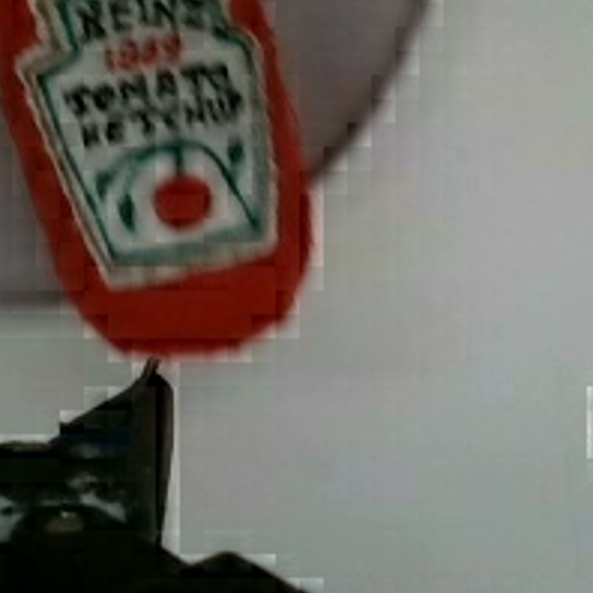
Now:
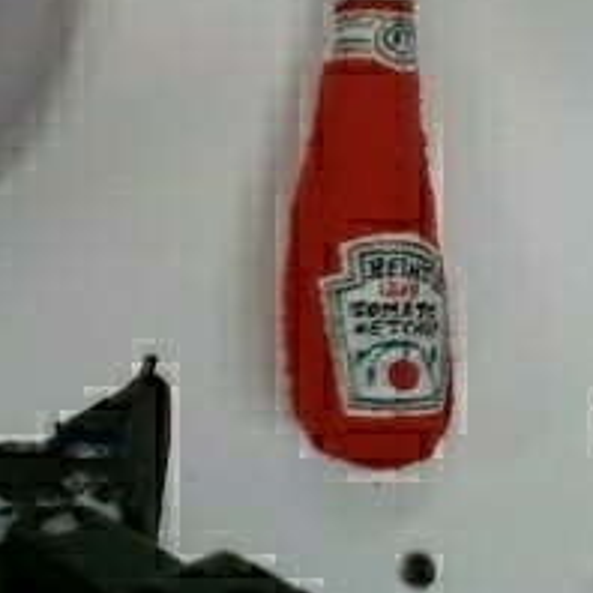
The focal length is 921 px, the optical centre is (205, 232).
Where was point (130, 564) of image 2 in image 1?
on the gripper
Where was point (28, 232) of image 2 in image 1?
out of view
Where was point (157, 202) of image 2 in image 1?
out of view
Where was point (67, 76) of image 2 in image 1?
out of view
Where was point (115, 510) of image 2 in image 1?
on the gripper
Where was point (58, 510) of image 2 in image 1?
on the gripper
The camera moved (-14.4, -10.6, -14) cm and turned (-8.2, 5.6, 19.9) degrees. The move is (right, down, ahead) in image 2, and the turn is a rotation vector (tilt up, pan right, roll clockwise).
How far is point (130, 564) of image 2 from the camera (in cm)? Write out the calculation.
Same point in image 1: it moves with the camera, so can't triangulate
Estimated depth ≈ 9.4 cm
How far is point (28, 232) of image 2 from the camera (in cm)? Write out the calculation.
Same point in image 1: out of view, so can't triangulate
Estimated depth ≈ 39.4 cm
